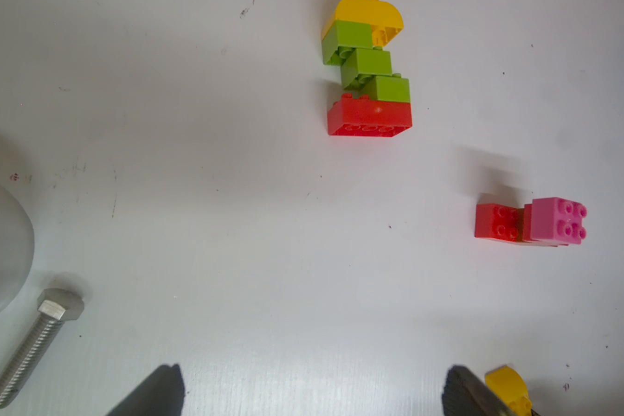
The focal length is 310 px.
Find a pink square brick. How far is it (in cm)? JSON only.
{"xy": [557, 215], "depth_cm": 27.0}
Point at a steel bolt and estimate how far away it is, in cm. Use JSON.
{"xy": [62, 306], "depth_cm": 18.2}
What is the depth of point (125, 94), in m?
0.22
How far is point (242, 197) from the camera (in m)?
0.24
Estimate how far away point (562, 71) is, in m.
0.37
